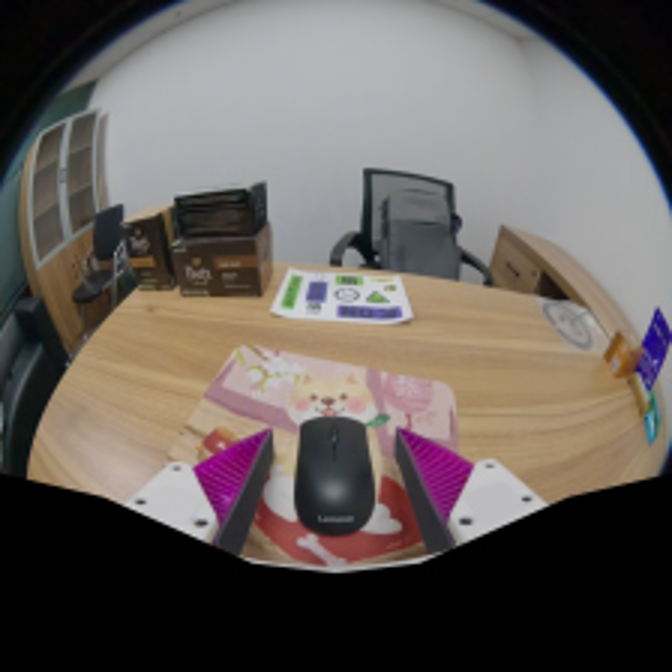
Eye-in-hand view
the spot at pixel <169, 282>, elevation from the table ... 0.018 meters
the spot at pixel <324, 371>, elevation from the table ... 0.000 meters
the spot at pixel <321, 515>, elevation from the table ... 0.031 meters
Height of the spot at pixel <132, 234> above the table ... 0.123 meters
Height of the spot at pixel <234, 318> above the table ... 0.000 meters
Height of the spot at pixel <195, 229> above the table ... 0.114 meters
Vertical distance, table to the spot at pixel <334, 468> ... 0.033 meters
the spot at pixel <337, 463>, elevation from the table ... 0.032 meters
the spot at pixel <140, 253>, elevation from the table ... 0.084 meters
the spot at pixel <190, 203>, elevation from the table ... 0.157 meters
